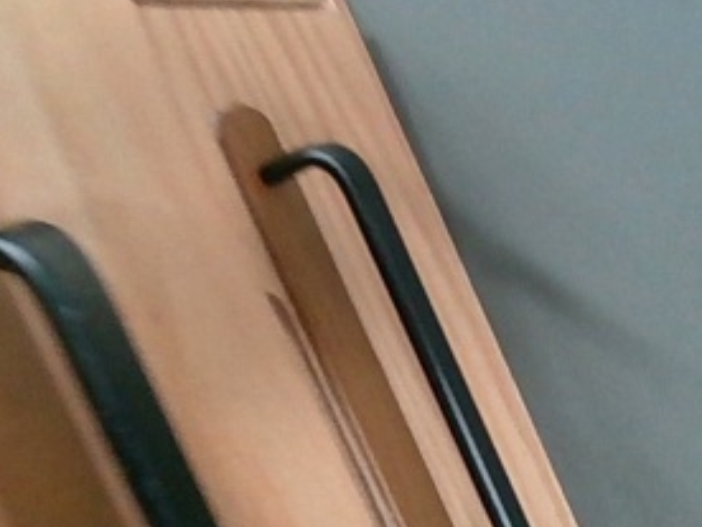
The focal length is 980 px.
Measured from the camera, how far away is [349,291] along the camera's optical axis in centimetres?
33.5

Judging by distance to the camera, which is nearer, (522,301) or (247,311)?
(247,311)

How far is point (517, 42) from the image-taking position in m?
0.409

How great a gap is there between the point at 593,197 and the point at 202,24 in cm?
17.8

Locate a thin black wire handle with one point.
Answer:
(164, 518)

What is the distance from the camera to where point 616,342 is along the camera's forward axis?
0.416m

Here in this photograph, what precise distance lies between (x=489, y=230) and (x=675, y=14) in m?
0.114

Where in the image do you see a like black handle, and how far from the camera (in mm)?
[441, 370], 305 mm

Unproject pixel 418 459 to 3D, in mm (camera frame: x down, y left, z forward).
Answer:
(67, -23, 329)

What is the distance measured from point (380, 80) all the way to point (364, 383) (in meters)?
0.167

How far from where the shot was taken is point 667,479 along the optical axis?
0.419 meters

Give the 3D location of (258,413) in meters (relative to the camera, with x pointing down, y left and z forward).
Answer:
(0.041, 0.025, 0.265)

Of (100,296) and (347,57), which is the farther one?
(347,57)

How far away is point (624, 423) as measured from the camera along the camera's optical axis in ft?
1.385

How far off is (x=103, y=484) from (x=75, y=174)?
0.078 m

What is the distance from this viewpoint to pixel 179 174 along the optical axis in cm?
27.7

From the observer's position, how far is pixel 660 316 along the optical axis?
15.98 inches

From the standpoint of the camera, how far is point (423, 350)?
30.5 cm

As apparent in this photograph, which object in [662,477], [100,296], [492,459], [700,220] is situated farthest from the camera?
[662,477]
